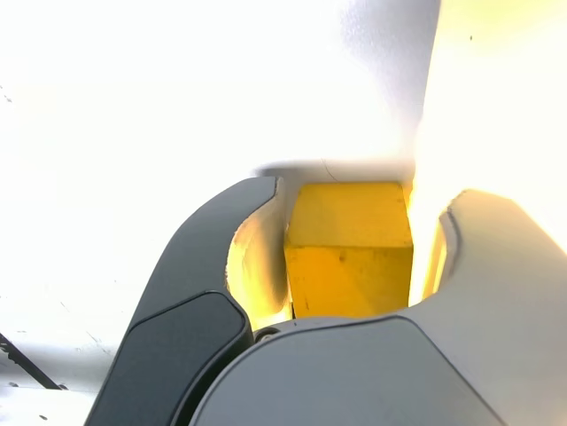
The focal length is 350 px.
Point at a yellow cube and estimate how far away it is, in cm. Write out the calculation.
Pixel: (349, 246)
Edge pixels: (284, 250), (412, 248)
Apparent size = √((412 - 284)² + (250 - 248)²) = 128 px
Physical size ≈ 3.9 cm
Distance = focal length × physical size / apparent size = 350 × 3.9 / 128 = 10.7 cm
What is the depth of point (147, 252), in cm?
18.6
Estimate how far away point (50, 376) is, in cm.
30.8
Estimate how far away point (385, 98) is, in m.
0.118
